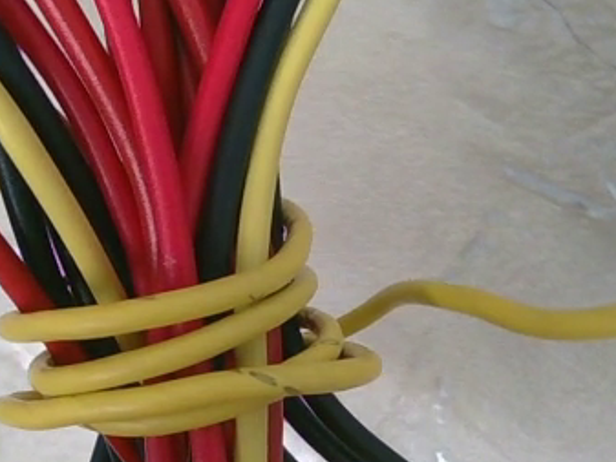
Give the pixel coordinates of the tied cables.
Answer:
(185, 121)

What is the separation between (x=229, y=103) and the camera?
0.064 m

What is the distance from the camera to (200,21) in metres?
0.063

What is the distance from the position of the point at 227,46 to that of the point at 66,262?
0.081 ft

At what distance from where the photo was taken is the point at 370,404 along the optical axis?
177 mm

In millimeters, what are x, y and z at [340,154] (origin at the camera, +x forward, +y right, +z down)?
(177, 7, -18)

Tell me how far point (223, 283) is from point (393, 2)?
130mm

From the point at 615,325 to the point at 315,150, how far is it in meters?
0.077

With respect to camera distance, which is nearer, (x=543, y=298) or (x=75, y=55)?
(x=75, y=55)

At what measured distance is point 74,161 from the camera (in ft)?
0.207

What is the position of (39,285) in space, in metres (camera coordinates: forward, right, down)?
(0.066, -0.025, 0.005)

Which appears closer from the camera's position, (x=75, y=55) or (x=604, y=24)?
(x=75, y=55)

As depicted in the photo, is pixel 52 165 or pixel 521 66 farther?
pixel 521 66

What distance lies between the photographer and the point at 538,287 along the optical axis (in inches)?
6.69

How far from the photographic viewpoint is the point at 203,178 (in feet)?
0.209

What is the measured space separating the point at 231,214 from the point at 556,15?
0.423ft

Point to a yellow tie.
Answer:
(169, 340)

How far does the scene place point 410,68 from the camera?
0.174 m

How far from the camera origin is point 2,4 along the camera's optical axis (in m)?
0.060
